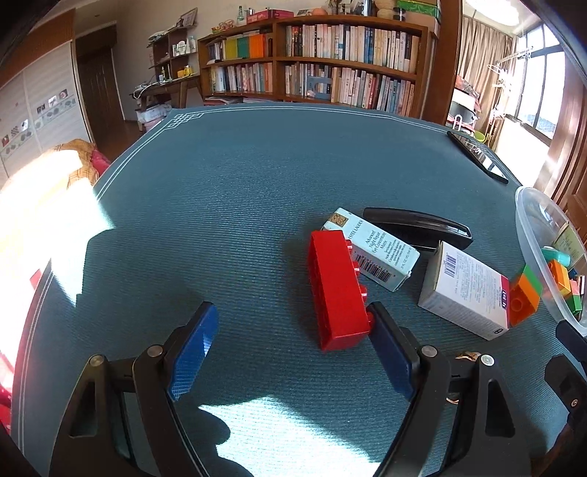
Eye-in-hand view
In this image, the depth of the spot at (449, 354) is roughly 11 centimetres.
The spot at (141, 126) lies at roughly 211 centimetres from the camera.
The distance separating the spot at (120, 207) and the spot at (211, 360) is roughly 20 centimetres.
